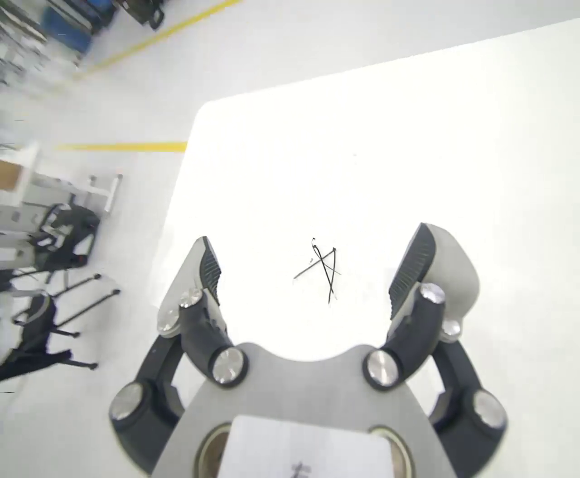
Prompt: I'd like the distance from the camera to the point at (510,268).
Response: 245 millimeters

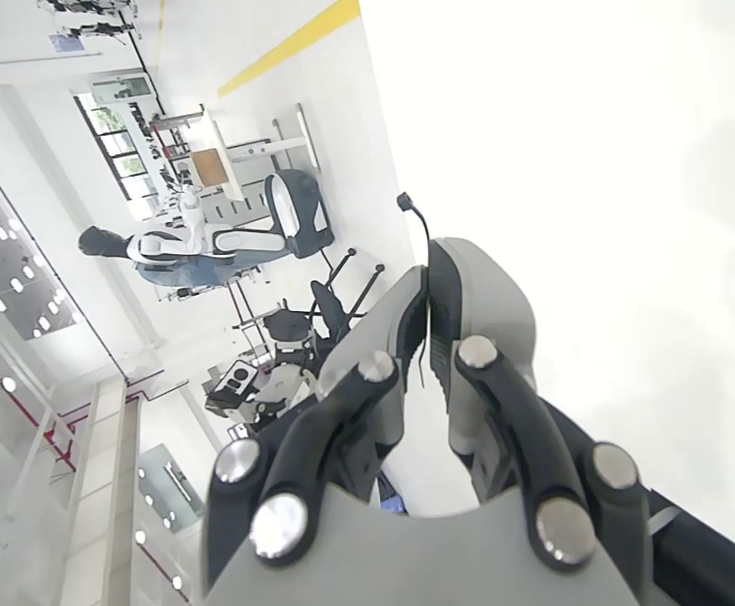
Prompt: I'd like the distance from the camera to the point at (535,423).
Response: 72 millimeters

